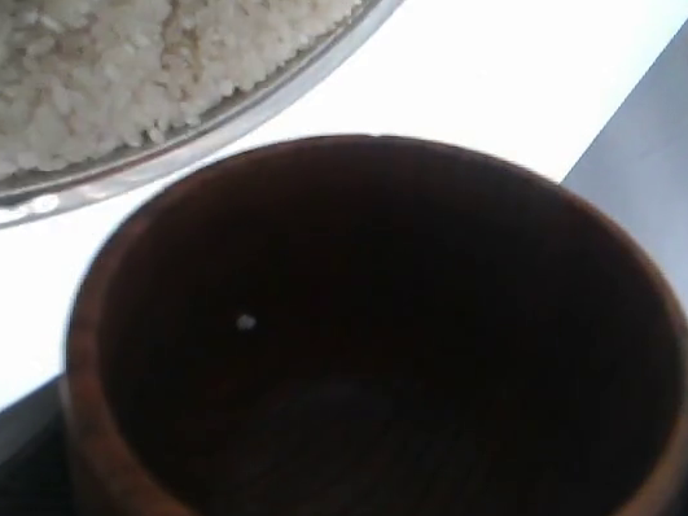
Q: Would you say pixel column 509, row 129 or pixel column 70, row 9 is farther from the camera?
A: pixel column 509, row 129
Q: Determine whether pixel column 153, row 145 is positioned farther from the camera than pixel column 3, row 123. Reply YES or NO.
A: YES
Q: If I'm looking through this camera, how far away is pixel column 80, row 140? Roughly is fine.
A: 119 mm
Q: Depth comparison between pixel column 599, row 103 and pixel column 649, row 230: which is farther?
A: pixel column 649, row 230
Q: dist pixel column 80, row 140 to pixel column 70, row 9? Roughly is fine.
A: 28 mm
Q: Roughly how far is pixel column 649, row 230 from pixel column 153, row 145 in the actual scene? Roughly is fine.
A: 575 mm
